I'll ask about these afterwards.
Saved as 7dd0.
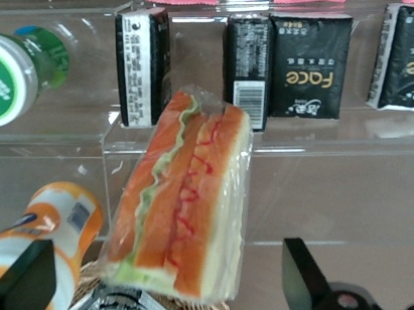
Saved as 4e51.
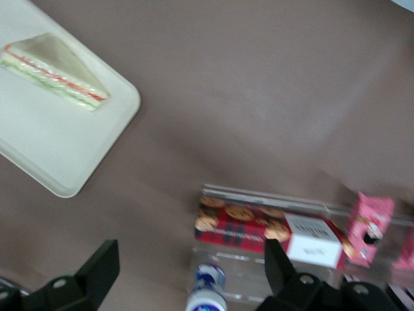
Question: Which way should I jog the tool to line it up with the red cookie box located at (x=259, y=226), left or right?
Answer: right

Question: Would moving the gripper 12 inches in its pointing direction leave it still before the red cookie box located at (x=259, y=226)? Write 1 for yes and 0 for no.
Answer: 0

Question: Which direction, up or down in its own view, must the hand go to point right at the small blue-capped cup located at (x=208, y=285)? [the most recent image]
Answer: down

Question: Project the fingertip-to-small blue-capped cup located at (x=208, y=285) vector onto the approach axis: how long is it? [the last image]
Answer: 7.2 inches

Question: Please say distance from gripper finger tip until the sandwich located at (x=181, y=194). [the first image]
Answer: 1.2 inches

